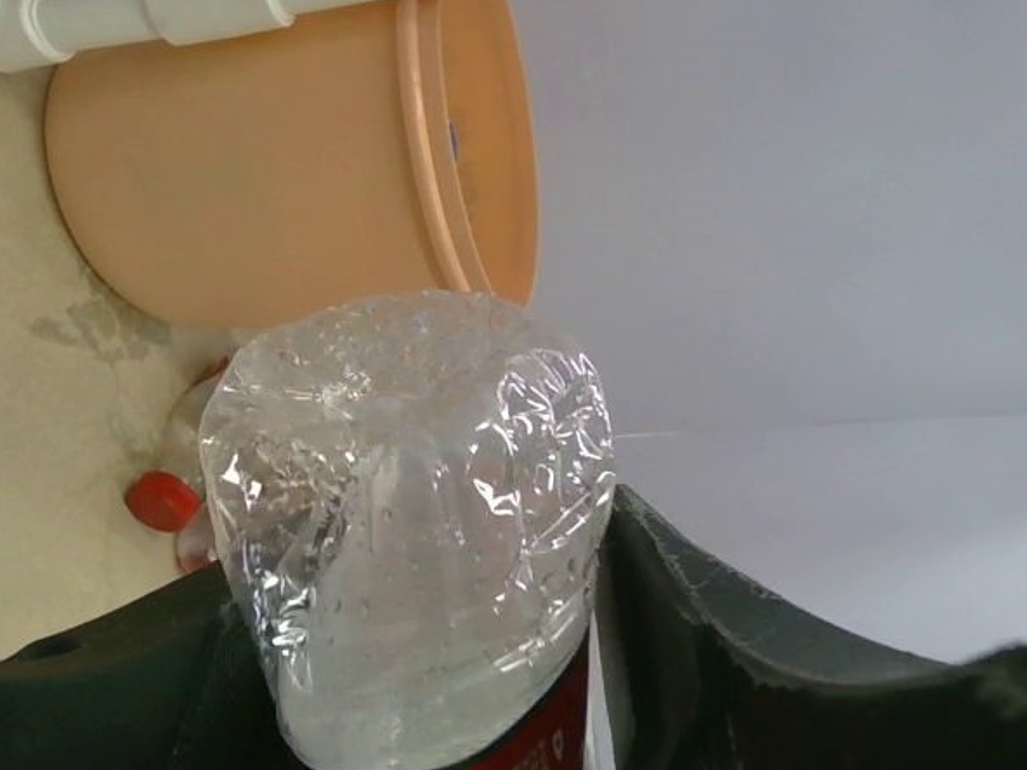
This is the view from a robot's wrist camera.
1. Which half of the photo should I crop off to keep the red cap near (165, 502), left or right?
Right.
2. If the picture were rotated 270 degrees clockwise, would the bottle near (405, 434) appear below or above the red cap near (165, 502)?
Above.
